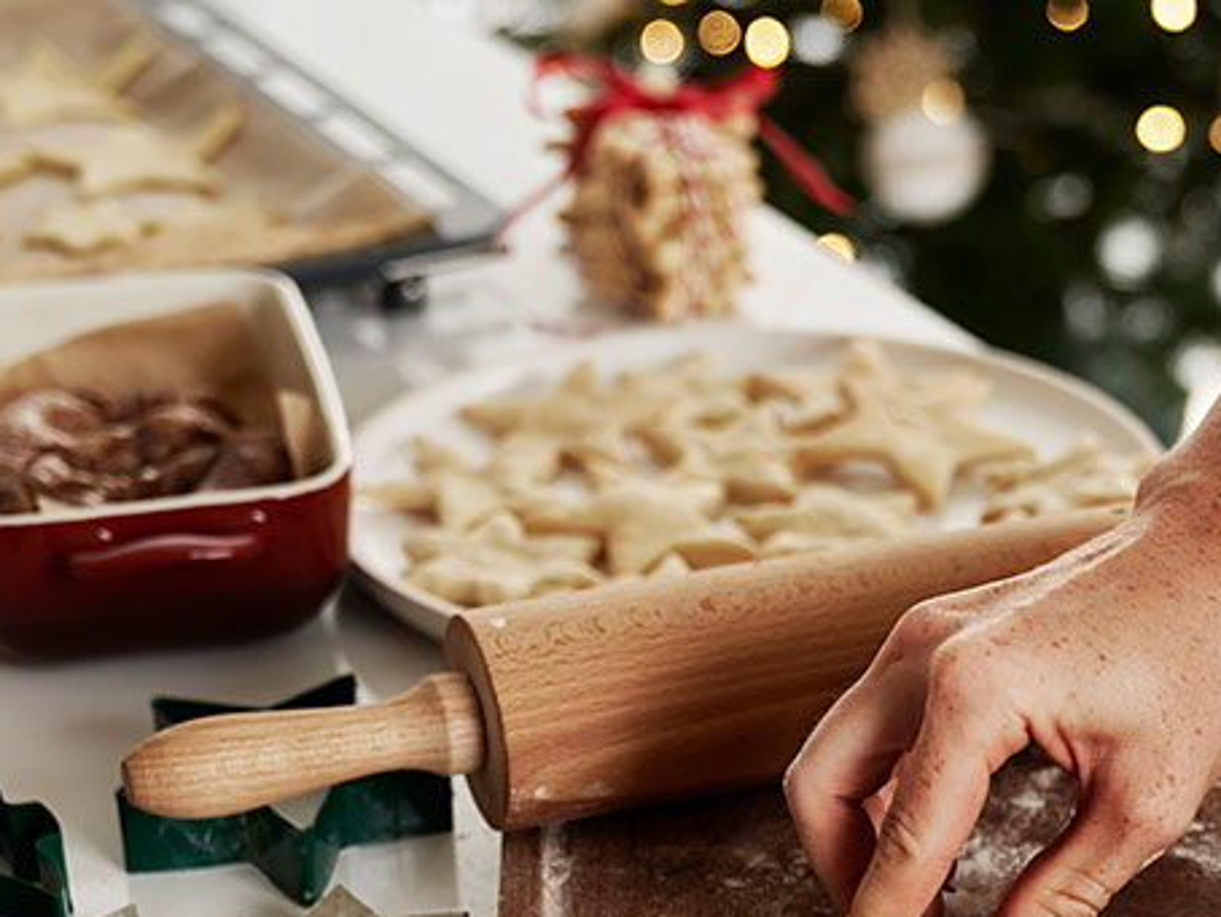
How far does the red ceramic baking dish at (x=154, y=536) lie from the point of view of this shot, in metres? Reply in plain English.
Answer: 1.19 meters from the camera.
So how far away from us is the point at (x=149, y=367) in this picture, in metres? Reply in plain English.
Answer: The depth is 1.32 meters.
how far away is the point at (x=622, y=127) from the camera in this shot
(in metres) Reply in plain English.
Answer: That's 1.47 meters.
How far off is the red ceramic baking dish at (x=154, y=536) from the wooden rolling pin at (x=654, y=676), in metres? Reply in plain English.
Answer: 0.19 meters or so.
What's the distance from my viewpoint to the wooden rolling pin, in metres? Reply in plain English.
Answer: The camera is 1.11 meters from the wooden rolling pin.
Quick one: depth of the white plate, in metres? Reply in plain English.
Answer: It's roughly 1.44 meters from the lens.
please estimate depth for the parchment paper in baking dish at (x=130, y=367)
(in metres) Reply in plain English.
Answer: The depth is 1.31 meters.
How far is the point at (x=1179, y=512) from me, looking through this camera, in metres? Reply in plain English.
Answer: That's 1.07 meters.
